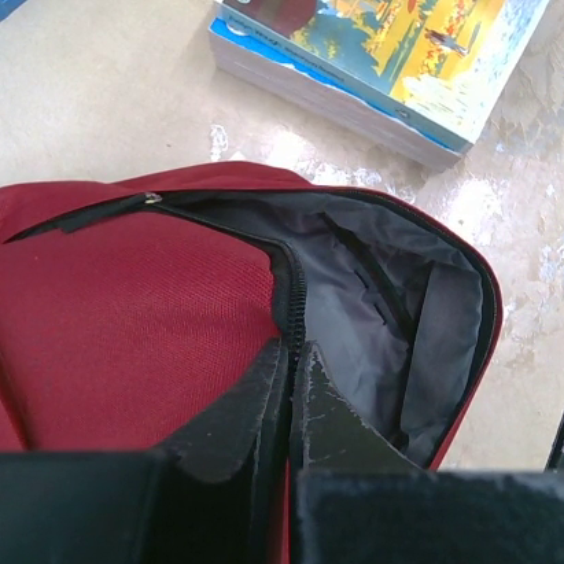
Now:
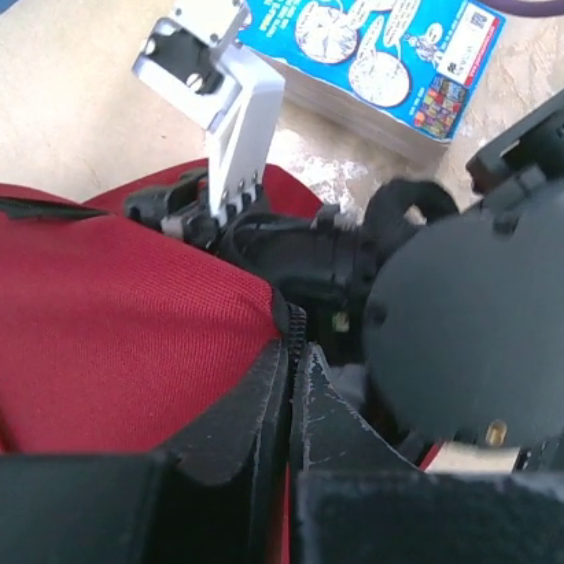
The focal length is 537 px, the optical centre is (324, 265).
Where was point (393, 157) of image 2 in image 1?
[407, 163]
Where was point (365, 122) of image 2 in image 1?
[377, 128]
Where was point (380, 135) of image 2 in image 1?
[393, 140]
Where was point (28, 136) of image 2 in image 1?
[28, 147]
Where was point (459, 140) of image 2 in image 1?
[475, 145]
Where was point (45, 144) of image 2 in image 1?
[47, 155]
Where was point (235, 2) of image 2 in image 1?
moved
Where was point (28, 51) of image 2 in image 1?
[28, 59]
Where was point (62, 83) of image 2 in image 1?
[64, 91]
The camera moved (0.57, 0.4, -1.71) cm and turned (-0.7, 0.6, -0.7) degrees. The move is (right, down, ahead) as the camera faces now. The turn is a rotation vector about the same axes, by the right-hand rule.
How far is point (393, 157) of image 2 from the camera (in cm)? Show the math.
In image 1: (407, 163)
Lens distortion: small
With the camera's turn undone = (407, 163) rotated by (0.7, -0.6, 0.7) degrees = (403, 157)
Shift in x = 403 - 393 = 10 px
Pixels from centre = 403 - 324 = 79 px
Depth = (focal length × move right - pixels from centre × move ahead) / shift = (537 × 0.57 - 79 × (-1.71)) / 10 = (306.09 - (-135.09)) / 10 = 441.18 / 10 = 44.1 cm
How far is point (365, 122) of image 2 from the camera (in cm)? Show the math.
In image 1: (377, 128)
Lens distortion: small
With the camera's turn undone = (377, 128) rotated by (0.7, -0.6, 0.7) degrees = (373, 122)
Shift in x = 373 - 365 = 8 px, too small to triangulate
Depth ≈ 41.1 cm
